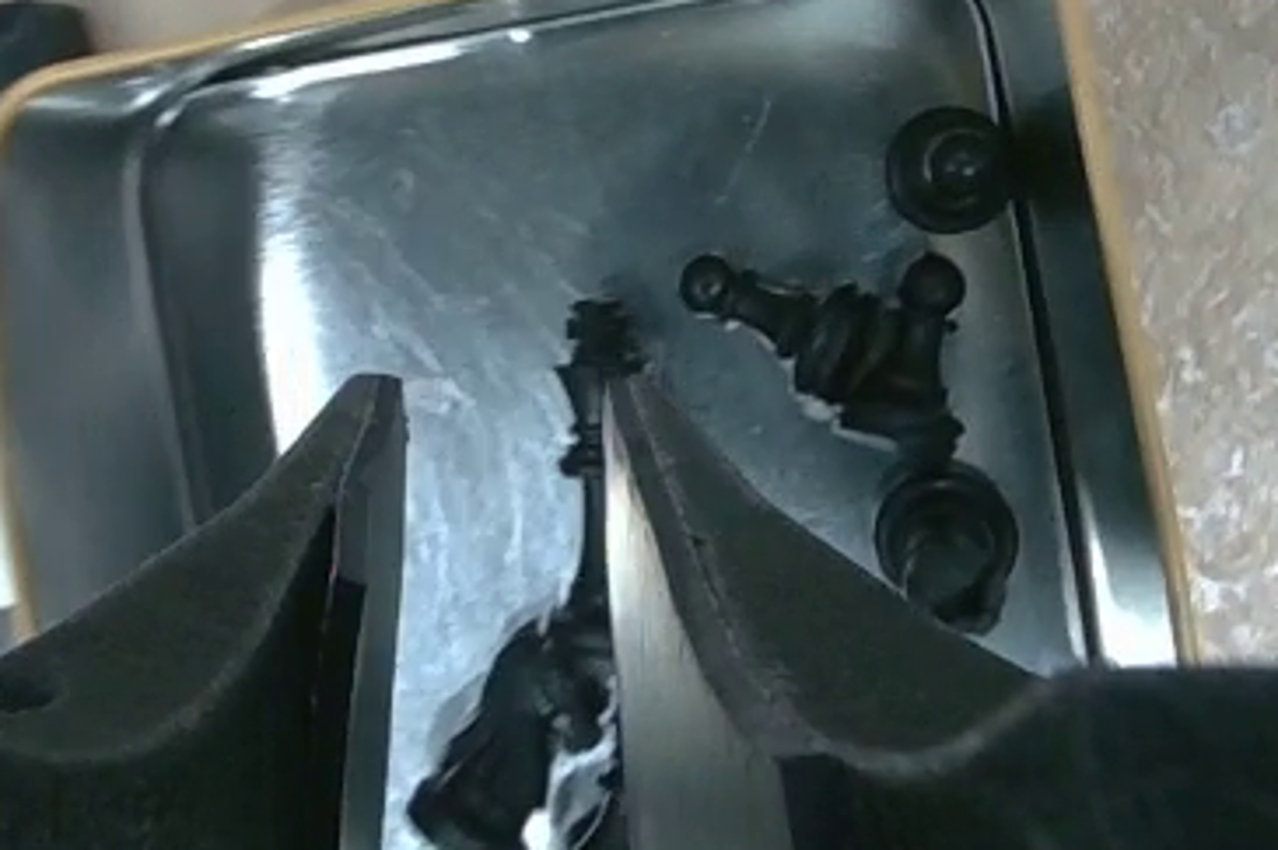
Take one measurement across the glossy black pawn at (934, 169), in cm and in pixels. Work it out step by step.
Actual span ~ 1.5 cm
Opposite edges: (887, 169), (1010, 169)
Span in pixels = 1010 - 887 = 123 px
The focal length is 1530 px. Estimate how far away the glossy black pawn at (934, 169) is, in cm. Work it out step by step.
Depth = focal length * actual span / span in pixels = 1530 * 1.5 / 123 = 18.7 cm
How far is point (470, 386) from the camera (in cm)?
20.2
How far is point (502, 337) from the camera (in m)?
0.201
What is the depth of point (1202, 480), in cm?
19.1
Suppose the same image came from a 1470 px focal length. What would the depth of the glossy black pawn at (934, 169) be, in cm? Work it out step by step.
Depth = focal length * actual span / span in pixels = 1470 * 1.5 / 123 = 17.9 cm
